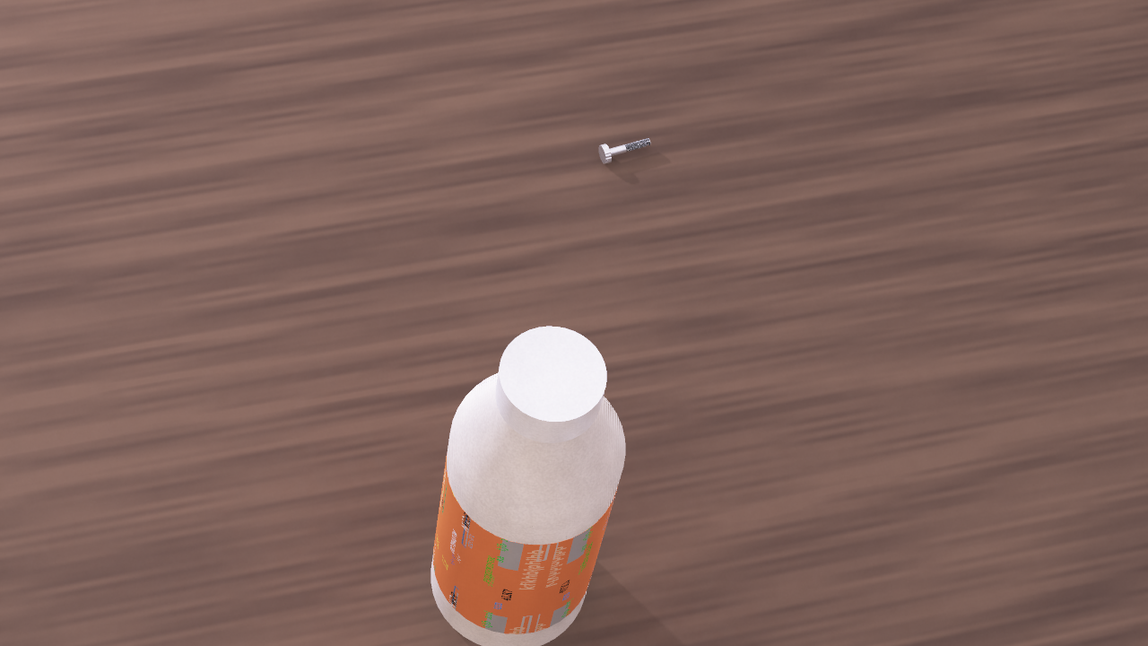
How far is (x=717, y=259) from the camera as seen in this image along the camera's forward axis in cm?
81.2

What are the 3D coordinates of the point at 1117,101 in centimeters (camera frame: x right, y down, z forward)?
(21.1, -8.6, 86.8)

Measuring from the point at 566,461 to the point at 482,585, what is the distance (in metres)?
0.075

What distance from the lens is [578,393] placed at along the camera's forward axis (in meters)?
0.616

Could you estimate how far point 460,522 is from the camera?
666 mm

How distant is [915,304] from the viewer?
0.812m

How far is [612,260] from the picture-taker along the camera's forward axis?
2.646 feet

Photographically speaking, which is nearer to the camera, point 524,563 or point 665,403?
point 524,563

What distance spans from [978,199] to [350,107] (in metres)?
0.237

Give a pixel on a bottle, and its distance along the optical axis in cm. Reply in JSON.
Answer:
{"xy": [527, 492], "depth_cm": 63.6}

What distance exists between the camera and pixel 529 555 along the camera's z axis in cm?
66.2

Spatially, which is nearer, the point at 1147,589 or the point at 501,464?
the point at 501,464

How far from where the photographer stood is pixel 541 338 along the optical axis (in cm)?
62.3

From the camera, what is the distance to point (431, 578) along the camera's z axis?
28.87 inches

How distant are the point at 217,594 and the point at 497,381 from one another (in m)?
0.158

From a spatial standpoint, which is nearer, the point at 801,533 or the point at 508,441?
the point at 508,441

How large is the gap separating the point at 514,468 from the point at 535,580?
0.195 feet

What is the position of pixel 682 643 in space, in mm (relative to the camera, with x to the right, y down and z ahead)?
(36, 106, 736)
